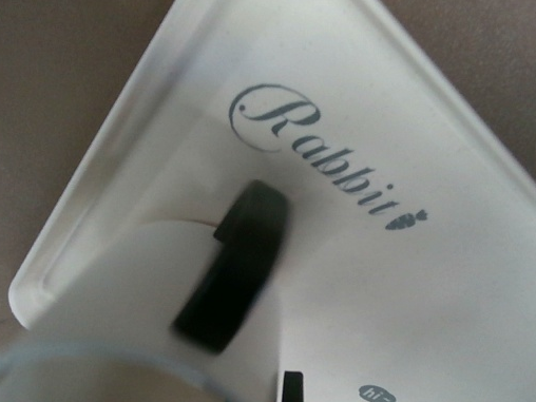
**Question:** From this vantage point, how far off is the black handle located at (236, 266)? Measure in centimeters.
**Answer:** It's roughly 12.8 centimeters from the lens.

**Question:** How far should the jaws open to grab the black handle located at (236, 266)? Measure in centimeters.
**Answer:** 1.9 centimeters or so.

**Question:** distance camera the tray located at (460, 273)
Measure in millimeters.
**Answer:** 184 millimeters, roughly.

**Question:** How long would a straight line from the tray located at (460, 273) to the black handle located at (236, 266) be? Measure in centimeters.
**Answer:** Around 10.9 centimeters.

